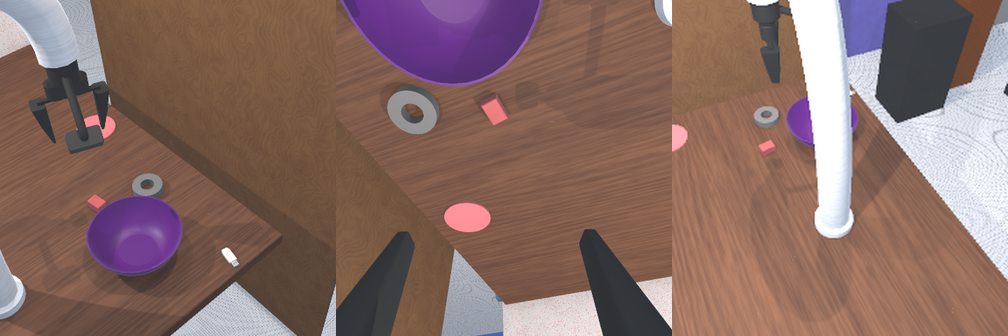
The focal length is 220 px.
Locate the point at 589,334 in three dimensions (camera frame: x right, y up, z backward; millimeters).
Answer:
(262, -508, -707)

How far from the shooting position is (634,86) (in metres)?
0.330

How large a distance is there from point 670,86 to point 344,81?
1.558 feet

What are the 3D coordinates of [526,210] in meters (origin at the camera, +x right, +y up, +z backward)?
(0.052, -0.095, -0.506)

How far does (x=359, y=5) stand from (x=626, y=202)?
1.830ft

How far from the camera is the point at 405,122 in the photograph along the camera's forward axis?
33.4 centimetres

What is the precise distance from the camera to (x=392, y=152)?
39.1 centimetres

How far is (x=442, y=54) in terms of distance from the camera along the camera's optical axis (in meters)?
0.270

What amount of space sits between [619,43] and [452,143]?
28.7 centimetres

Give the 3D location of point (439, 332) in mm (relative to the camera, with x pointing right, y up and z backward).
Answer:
(-241, -612, -859)

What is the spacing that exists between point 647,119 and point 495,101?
0.833ft

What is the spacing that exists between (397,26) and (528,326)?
35.20 inches

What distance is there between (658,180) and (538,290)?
0.543 m

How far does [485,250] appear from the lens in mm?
606

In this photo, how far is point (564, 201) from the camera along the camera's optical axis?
490mm

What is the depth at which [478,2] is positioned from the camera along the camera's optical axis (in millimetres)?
254

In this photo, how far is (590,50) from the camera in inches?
11.61

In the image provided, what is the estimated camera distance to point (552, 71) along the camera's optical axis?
0.311m
